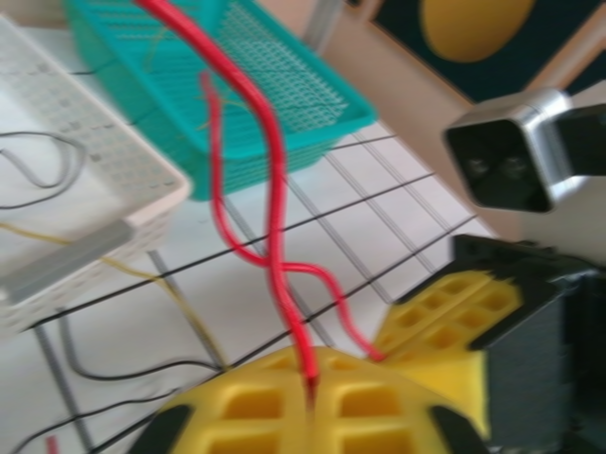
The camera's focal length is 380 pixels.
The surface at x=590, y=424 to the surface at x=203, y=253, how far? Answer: approximately 30.6 cm
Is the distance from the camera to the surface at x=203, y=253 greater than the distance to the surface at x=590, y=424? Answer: yes
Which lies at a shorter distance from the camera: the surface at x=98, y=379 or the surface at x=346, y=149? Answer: the surface at x=98, y=379
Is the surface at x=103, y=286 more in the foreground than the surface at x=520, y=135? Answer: no
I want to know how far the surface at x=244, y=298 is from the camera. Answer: approximately 34.8 cm
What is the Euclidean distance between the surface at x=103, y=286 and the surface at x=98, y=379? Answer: approximately 7.6 cm
